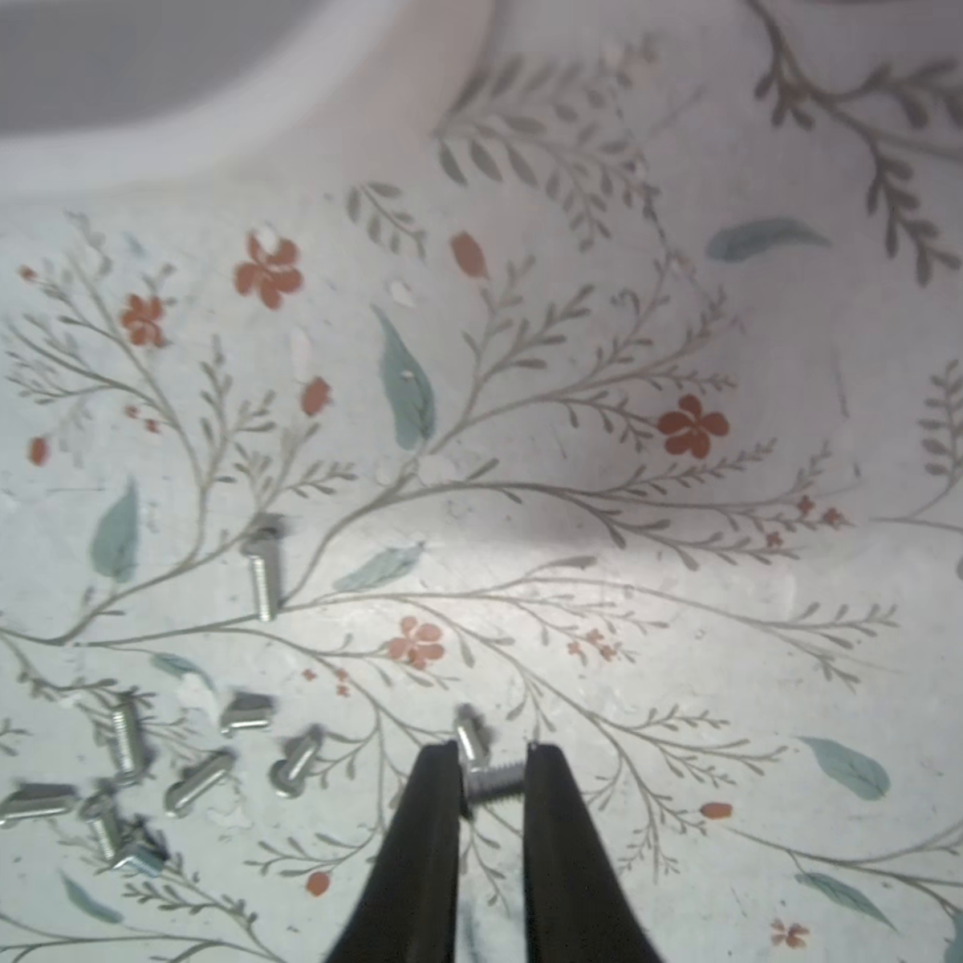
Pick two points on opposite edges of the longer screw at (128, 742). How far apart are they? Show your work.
Real size ~ 2.7 cm
Edge pixels: (122, 694), (133, 783)
Apparent size = sqrt((133 - 122)**2 + (783 - 694)**2) = 90 px
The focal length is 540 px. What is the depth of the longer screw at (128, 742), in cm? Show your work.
Distance from the camera = focal length * real size / apparent size = 540 * 2.7 / 90 = 16.2 cm
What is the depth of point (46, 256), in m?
0.135
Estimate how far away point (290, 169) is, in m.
0.122
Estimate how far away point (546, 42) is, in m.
0.109
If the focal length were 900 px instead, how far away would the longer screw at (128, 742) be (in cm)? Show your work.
Distance from the camera = focal length * real size / apparent size = 900 * 2.7 / 90 = 27.0 cm
